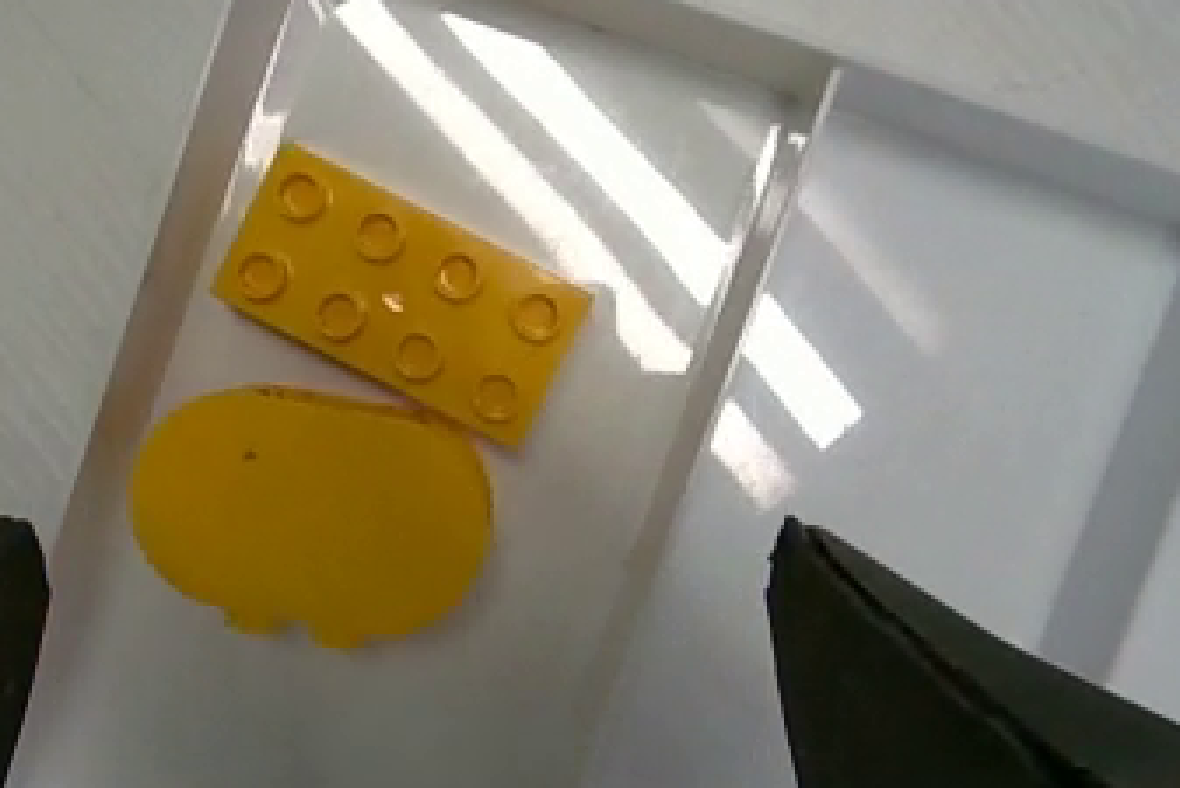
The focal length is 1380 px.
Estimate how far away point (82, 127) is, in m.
0.27
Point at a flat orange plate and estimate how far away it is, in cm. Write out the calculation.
Position in the image: (407, 288)
Endpoints: (243, 217), (555, 376)
Apparent size = sqrt((555 - 243)**2 + (376 - 217)**2) = 350 px
Real size ~ 6.4 cm
Distance from the camera = focal length * real size / apparent size = 1380 * 6.4 / 350 = 25.2 cm
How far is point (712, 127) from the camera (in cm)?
26.5
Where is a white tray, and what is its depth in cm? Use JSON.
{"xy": [726, 365], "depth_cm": 26.6}
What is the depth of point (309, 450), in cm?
24.0
